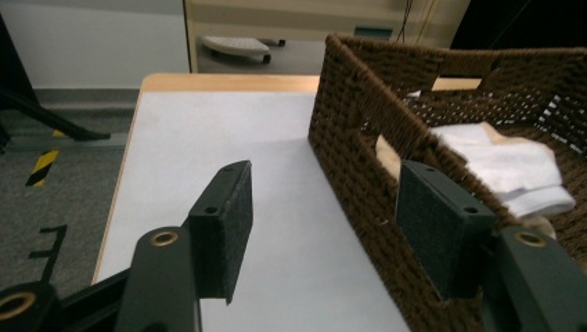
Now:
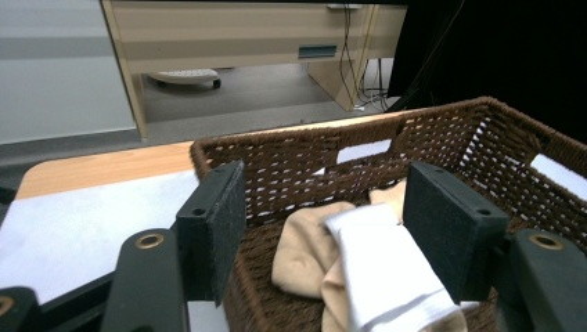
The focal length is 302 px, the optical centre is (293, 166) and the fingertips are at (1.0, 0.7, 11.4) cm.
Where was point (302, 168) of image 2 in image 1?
[403, 85]
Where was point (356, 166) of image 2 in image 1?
[448, 96]
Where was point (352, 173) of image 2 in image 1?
[443, 102]
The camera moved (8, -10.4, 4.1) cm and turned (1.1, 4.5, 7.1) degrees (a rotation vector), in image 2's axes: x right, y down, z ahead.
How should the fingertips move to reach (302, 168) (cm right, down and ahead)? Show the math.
Match in image 1: (403, 85)
Lens distortion: small
With the camera's turn undone = (403, 85) rotated by (-1.1, -4.5, -7.1) degrees = (366, 82)
Shift in y = 82 - 168 = -86 px
Pixels from centre = 82 - 166 = -84 px
Depth = (focal length * move down - pixels from centre * move ahead) / shift = (302 * (-10.4) - (-84) * 4.1) / (-86) = (-3140.8 - (-344.4)) / (-86) = -2796.4 / (-86) = 32.5 cm
Right of the camera = (x - centre x) * depth / focal length = (302 - 293) * 32.5 / 302 = 1.0 cm
Down from the camera = (y - centre y) * depth / focal length = (168 - 166) * 32.5 / 302 = 0.2 cm
From the fingertips = (right, down, depth) - fingertips = (1.0, 0.2, 32.5) - (1.0, 0.7, 11.4) = (0.0, -0.5, 21.1) cm
Is that point where the fingertips would close? no
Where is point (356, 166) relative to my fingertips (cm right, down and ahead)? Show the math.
Match in image 1: (448, 96)
Lens distortion: small
With the camera's turn undone = (448, 96) rotated by (-1.1, -4.5, -7.1) degrees = (410, 88)
Shift in y = 88 - 166 = -78 px
Pixels from centre = 88 - 166 = -78 px
Depth = (focal length * move down - pixels from centre * move ahead) / shift = (302 * (-10.4) - (-78) * 4.1) / (-78) = (-3140.8 - (-319.8)) / (-78) = -2821 / (-78) = 36.2 cm
Right of the camera = (x - centre x) * depth / focal length = (356 - 293) * 36.2 / 302 = 7.6 cm
Down from the camera = (y - centre y) * depth / focal length = (166 - 166) * 36.2 / 302 = 0.0 cm
From the fingertips = (right, down, depth) - fingertips = (7.6, 0.0, 36.2) - (1.0, 0.7, 11.4) = (6.6, -0.7, 24.8) cm
Is that point where the fingertips would close? no
